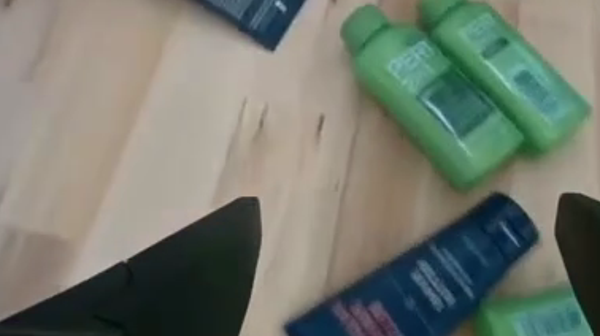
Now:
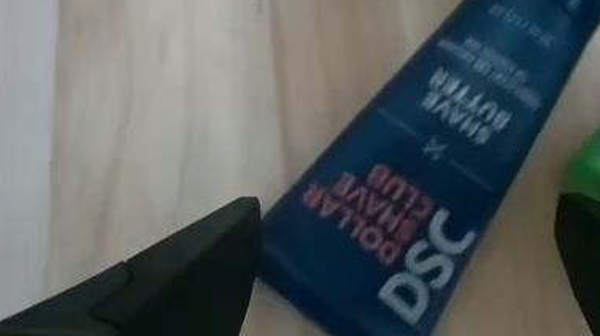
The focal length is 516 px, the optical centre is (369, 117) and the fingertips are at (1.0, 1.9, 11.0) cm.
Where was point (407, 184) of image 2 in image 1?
[388, 316]
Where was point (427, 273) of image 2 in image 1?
out of view
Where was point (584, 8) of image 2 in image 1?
[514, 250]
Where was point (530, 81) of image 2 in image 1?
[472, 285]
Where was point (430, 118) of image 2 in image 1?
[414, 286]
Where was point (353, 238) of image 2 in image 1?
out of view
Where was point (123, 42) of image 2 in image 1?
[256, 183]
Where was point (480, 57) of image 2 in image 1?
[448, 261]
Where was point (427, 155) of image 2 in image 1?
[406, 306]
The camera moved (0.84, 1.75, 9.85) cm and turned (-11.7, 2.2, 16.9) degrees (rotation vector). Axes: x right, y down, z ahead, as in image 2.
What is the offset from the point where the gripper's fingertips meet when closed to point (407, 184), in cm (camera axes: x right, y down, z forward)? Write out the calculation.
In image 1: (388, 316)
Lens distortion: small, but the shift is too small to rely on once the turn is undone
Estimated depth ~ 11.1 cm
Right of the camera = (x - centre x) * depth / focal length = (407 - 369) * 11.1 / 516 = 0.8 cm
Down from the camera = (y - centre y) * depth / focal length = (184 - 117) * 11.1 / 516 = 1.4 cm
From the fingertips = (right, down, depth) - fingertips = (0.8, 1.4, 11.1) - (1.0, 1.9, 11.0) = (-0.2, -0.5, 0.1) cm
Between the fingers? yes
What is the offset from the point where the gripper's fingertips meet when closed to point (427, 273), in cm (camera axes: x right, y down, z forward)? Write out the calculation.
In image 1: out of view, so can't triangulate
Estimated depth ~ 10.8 cm
Right of the camera = (x - centre x) * depth / focal length = (427 - 369) * 10.8 / 516 = 1.2 cm
Down from the camera = (y - centre y) * depth / focal length = (273 - 117) * 10.8 / 516 = 3.3 cm
From the fingertips = (right, down, depth) - fingertips = (1.2, 3.3, 10.8) - (1.0, 1.9, 11.0) = (0.2, 1.4, -0.2) cm
Between the fingers? maybe
